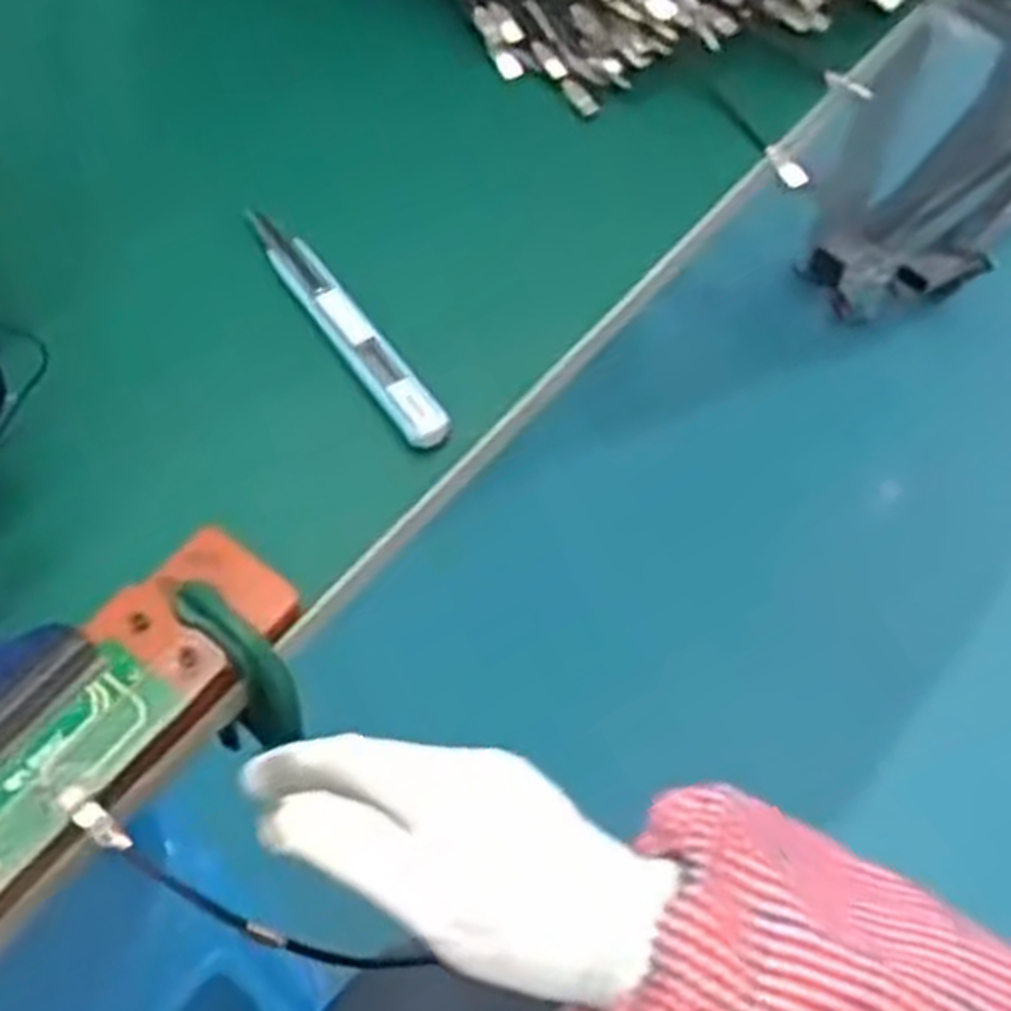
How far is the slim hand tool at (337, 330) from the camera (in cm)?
55.9
